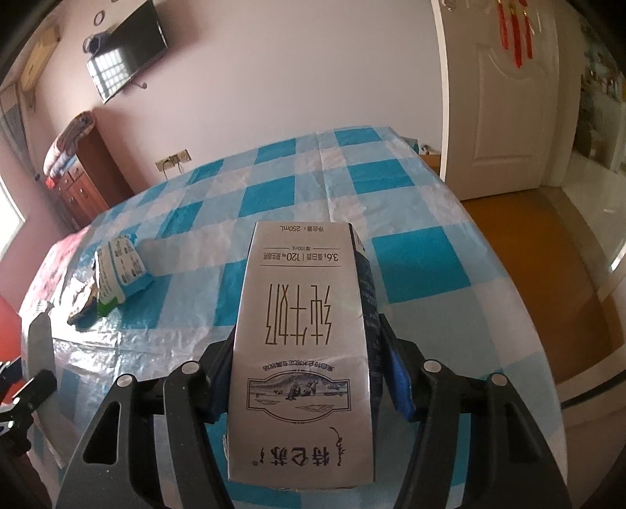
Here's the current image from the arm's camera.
Depth order question: does pixel (352, 106) come after the milk carton at (301, 352) going away from the camera? Yes or no?

yes

what is distance of pixel (381, 449) to the camera
(in millimetres)

about 85 millimetres

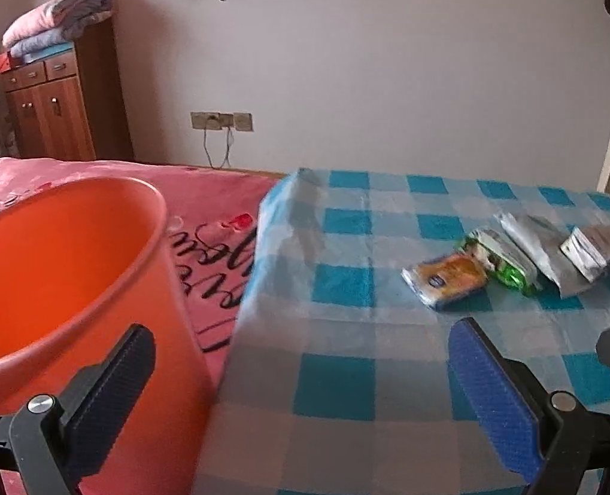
Depth order question: does pixel (121, 168) come after the wooden cabinet at (64, 104) going away from the camera? Yes or no?

no

what is distance of pixel (413, 16) to the camera
(in millimetres)

about 1190 millimetres

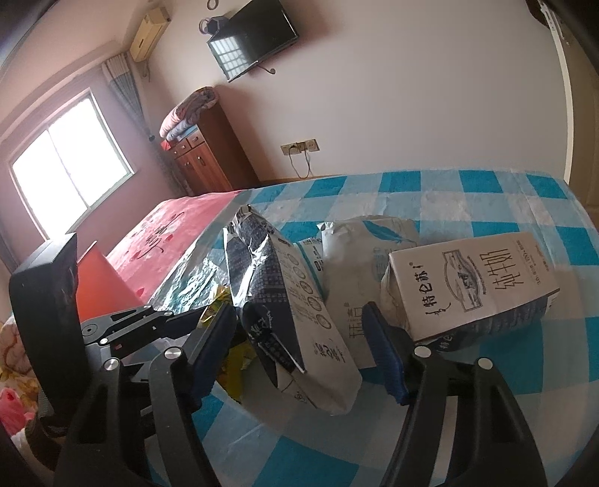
Depth order question: does the pale grey-white pouch at (359, 247) come after the pink bed at (169, 232) going away from the camera? Yes or no?

no

what is distance of pixel (300, 165) to the camera
(in millimetres)

about 1796 millimetres

